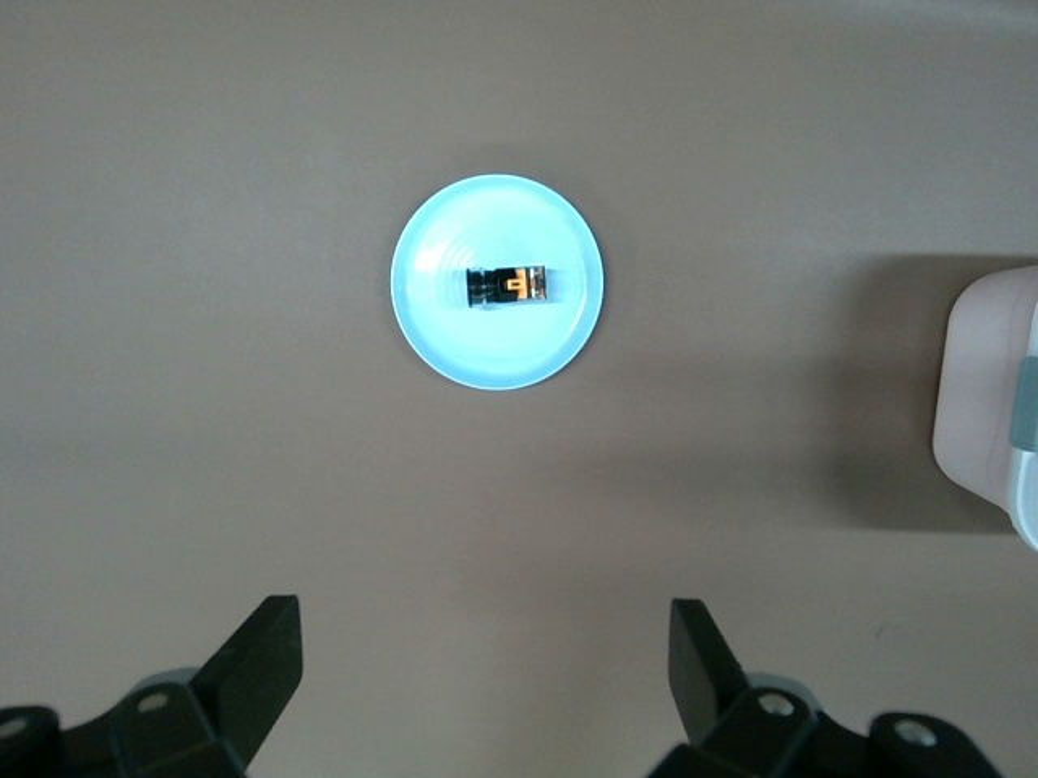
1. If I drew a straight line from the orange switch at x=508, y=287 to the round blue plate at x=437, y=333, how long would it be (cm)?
I get 8.2 centimetres.
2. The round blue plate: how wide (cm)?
About 18.9 centimetres, judging by the image.
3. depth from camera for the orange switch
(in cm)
It's about 53.6 centimetres away.
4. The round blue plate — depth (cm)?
Depth: 57.0 centimetres.
